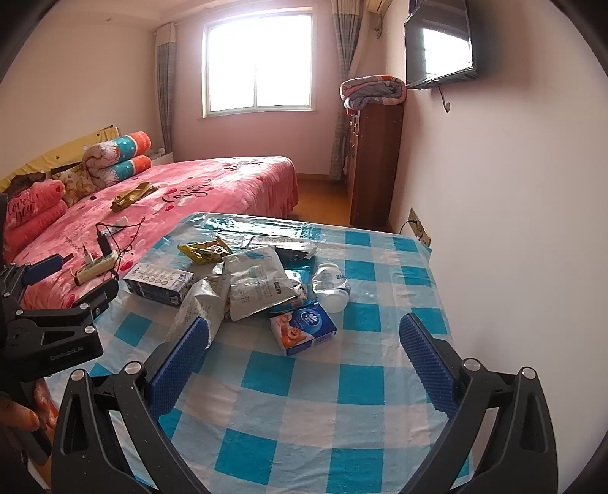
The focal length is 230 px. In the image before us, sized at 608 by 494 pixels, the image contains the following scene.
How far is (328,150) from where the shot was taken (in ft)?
8.358

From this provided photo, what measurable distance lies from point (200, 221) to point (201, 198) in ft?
1.541

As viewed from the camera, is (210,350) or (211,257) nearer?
(210,350)

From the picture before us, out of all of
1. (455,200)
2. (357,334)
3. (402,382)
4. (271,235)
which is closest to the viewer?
(402,382)

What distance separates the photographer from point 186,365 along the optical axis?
0.271 feet

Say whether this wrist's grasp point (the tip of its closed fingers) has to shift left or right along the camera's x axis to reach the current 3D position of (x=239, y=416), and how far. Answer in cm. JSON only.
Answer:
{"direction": "left", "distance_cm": 7.4}

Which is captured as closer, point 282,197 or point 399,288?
point 399,288

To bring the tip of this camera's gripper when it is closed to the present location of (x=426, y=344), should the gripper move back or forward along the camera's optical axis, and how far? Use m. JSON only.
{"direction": "back", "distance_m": 0.048}

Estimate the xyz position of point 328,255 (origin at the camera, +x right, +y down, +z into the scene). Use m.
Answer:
(0.043, 0.009, 0.459)

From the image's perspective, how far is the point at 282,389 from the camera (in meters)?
0.236

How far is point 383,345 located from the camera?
0.290 metres

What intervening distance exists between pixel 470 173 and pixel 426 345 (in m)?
0.775

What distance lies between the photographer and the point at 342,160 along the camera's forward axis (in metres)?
2.515

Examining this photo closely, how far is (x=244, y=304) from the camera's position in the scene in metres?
0.299

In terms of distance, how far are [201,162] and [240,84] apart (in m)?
1.406

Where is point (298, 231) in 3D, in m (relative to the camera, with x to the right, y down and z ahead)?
(-0.018, -0.045, 0.530)

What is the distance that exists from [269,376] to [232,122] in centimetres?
294.3

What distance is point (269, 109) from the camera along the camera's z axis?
93.05 inches

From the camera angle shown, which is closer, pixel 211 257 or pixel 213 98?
pixel 211 257

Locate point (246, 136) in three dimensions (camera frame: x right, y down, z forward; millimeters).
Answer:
(-727, -1400, 2553)

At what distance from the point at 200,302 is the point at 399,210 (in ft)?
4.728

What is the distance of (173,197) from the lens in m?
1.000

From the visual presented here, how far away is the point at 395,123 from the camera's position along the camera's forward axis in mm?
1352

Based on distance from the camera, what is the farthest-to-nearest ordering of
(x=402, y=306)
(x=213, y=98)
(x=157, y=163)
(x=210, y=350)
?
(x=213, y=98) → (x=157, y=163) → (x=402, y=306) → (x=210, y=350)

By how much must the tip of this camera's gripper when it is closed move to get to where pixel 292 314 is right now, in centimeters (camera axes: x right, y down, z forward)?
(-1.9, 4.6, 17.2)

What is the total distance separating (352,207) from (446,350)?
175.6cm

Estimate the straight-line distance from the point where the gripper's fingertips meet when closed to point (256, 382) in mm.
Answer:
173
